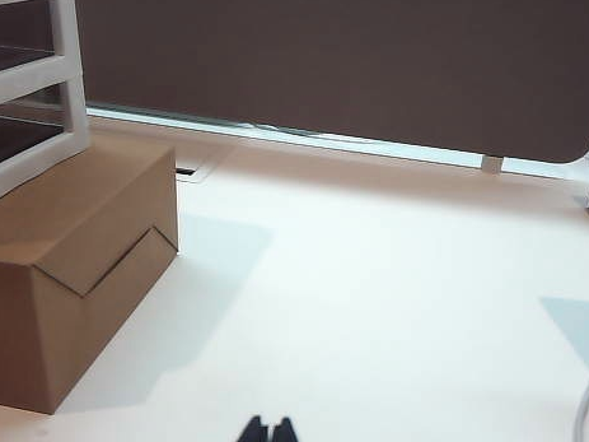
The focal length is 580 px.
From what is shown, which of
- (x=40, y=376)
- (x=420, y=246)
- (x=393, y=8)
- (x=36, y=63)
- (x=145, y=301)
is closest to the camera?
(x=40, y=376)

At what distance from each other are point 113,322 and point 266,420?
116mm

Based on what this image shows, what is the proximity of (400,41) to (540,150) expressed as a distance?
0.627 ft

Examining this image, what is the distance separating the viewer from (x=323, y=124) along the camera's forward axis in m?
0.66

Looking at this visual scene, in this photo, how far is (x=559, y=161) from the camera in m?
0.61

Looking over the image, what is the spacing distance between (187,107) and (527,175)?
402 mm

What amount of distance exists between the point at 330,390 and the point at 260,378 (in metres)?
0.04

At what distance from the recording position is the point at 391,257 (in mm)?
468

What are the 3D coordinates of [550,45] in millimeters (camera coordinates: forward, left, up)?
(559, -252, 173)

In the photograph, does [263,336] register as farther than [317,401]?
Yes

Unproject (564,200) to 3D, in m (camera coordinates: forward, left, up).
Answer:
(0.591, -0.281, 0.021)

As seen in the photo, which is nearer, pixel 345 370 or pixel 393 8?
pixel 345 370

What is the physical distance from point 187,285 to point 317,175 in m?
0.24

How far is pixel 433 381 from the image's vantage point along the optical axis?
342 mm

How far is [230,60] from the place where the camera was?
0.65 m

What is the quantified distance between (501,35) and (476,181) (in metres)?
0.15

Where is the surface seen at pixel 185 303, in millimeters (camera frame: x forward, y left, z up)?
(399, 74, -56)

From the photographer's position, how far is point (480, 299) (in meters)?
0.42

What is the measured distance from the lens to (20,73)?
33.0 centimetres

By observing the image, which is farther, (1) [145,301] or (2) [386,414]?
(1) [145,301]

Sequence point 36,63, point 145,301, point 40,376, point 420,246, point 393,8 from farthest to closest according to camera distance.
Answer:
point 393,8
point 420,246
point 145,301
point 36,63
point 40,376

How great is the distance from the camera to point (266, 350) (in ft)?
1.18

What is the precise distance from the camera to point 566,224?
0.54 m
